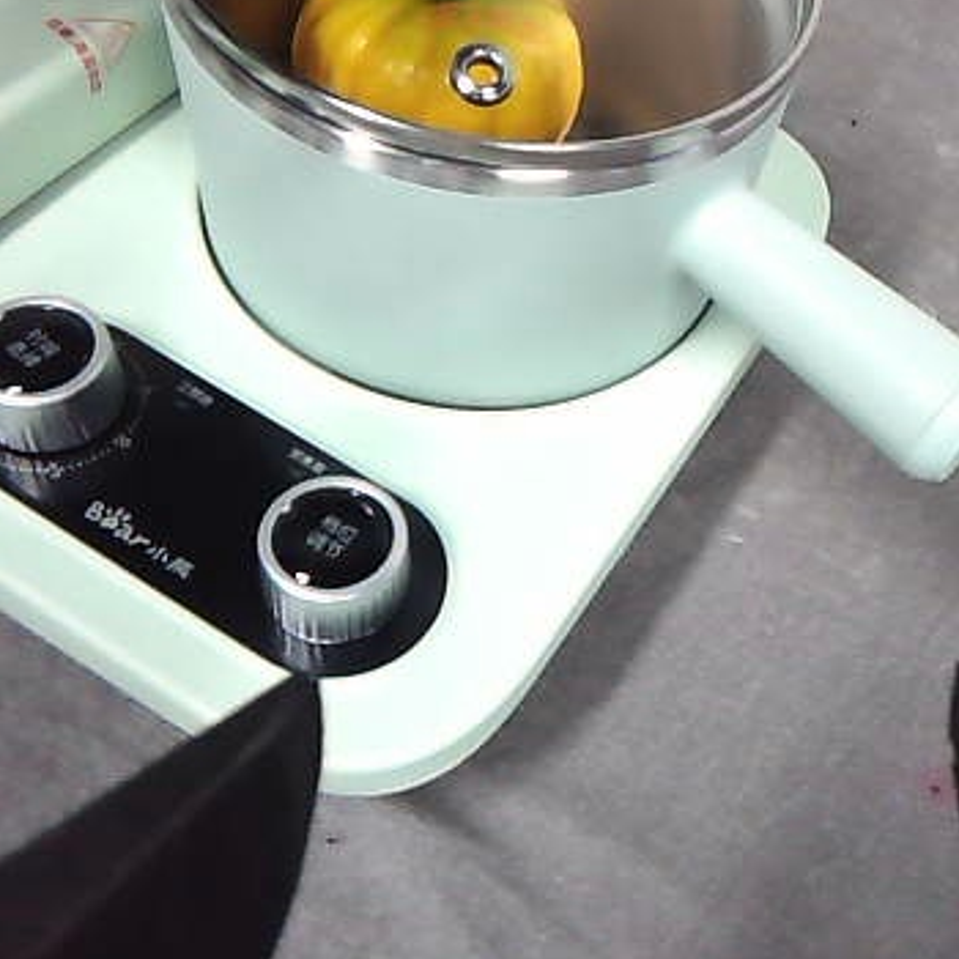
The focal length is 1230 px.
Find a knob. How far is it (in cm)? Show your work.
Position in the image: (42, 368)
Endpoints: (13, 300), (70, 448)
Size in the image = sqrt((70 - 13)^2 + (448 - 300)^2) = 159 px
True size: about 3.8 cm
Depth = focal length * true size / size in the image = 1230 * 3.8 / 159 = 29.4 cm
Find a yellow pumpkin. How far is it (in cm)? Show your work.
Position in the image: (431, 31)
Endpoints: (302, 5), (580, 56)
Size in the image = sqrt((580 - 302)^2 + (56 - 5)^2) = 283 px
True size: about 7.7 cm
Depth = focal length * true size / size in the image = 1230 * 7.7 / 283 = 33.5 cm
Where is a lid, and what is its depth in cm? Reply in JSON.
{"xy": [357, 6], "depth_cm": 33.1}
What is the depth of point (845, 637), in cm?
36.9
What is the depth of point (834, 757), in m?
0.347
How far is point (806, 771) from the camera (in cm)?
34.3
